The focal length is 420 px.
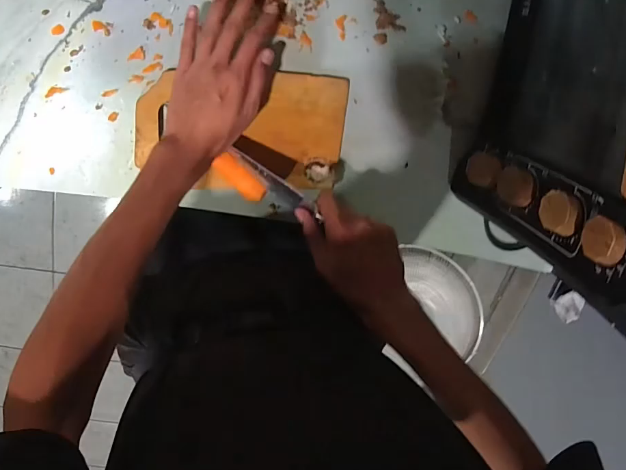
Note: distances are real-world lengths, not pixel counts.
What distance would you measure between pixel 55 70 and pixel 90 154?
10.6 cm

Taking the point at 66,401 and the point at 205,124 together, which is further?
the point at 205,124

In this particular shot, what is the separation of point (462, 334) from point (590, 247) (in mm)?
1078

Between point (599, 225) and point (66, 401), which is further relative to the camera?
point (599, 225)

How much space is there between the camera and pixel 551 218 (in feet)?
1.20

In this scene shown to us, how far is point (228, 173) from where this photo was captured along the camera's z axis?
438mm

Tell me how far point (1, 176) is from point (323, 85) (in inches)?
15.30

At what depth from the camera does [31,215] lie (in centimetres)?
123.3

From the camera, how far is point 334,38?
44.5cm

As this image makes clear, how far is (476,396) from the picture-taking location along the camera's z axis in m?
0.36

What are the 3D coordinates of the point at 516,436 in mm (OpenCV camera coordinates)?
(207, 186, 341)

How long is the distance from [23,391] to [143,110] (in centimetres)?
30.7

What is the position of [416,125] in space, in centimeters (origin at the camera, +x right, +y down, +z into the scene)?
(13.4, -14.0, 51.7)

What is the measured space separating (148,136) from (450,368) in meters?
0.39

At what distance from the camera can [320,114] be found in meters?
0.46

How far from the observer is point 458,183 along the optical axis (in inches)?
21.61

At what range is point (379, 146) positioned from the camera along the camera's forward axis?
0.51 m

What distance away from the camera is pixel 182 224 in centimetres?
58.7

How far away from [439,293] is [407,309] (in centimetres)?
108.6

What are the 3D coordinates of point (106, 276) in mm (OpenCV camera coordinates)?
(-143, 27, 267)
